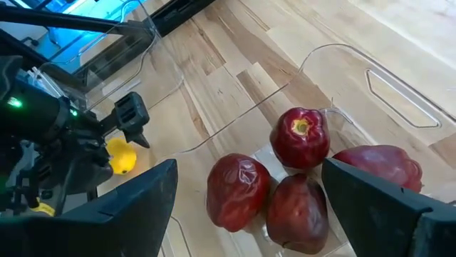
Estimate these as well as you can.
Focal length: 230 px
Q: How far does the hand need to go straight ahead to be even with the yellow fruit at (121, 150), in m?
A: 0.247
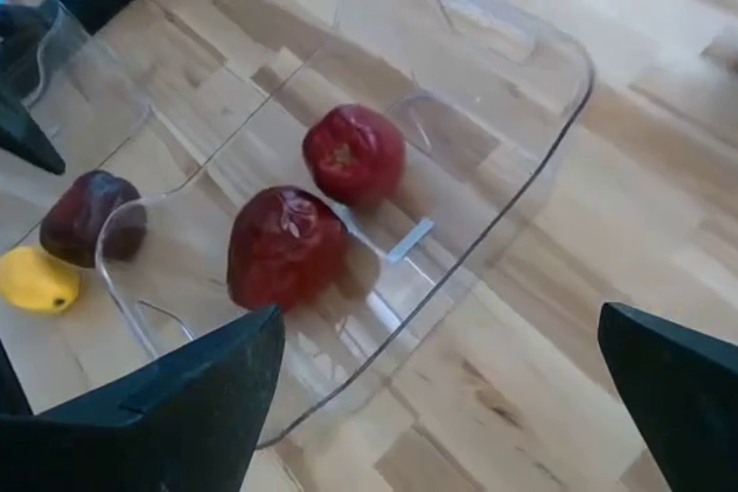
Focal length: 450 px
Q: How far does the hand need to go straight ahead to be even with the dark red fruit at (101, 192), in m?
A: 0.247
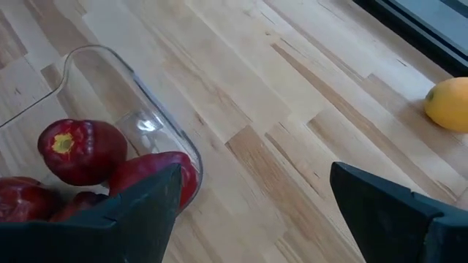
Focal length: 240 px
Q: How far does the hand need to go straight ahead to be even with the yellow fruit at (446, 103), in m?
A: 0.150
